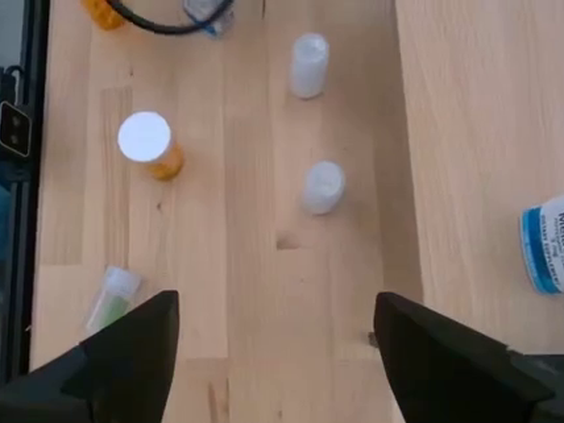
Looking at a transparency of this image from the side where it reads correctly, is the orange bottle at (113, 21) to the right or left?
left

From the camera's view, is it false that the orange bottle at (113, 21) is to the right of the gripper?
yes

